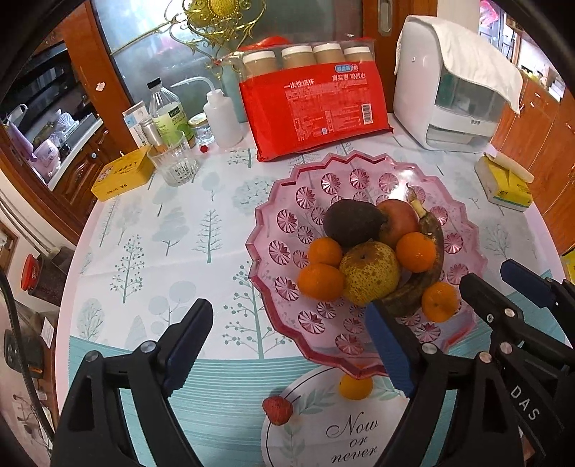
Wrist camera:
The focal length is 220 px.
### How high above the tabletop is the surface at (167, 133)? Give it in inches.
2.7

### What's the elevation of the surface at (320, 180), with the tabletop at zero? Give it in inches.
1.9

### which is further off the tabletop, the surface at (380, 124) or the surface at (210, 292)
surface at (380, 124)

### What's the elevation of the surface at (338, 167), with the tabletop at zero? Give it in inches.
2.3

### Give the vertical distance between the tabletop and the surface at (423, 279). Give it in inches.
1.8

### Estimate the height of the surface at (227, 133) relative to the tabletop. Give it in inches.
1.3

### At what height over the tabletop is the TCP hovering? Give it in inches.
5.0

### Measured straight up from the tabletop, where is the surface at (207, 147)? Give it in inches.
0.0

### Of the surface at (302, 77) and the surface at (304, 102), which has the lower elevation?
surface at (304, 102)

